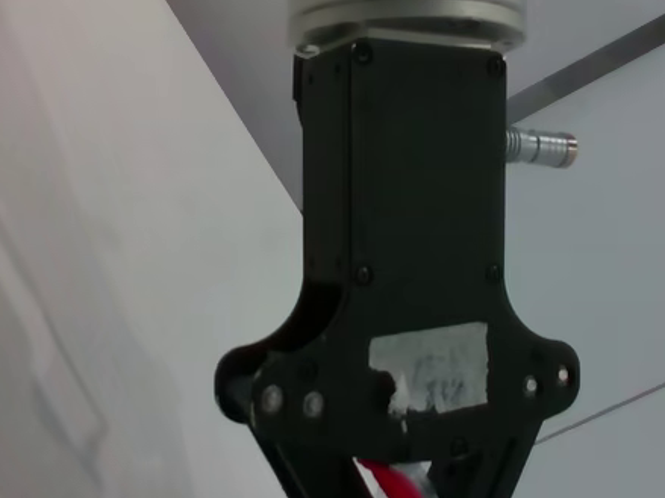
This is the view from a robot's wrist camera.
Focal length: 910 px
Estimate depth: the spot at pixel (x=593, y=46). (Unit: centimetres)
Roughly 66.6 centimetres from the viewpoint.

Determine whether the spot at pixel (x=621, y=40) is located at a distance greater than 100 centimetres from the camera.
No.

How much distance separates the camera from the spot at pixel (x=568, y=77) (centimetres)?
Roughly 67.3 centimetres from the viewpoint.

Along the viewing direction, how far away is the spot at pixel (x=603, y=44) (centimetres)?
The camera is 66.6 centimetres from the spot at pixel (x=603, y=44).

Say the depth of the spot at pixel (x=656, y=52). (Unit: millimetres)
I'd estimate 665 millimetres.

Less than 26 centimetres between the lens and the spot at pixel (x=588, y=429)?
No.

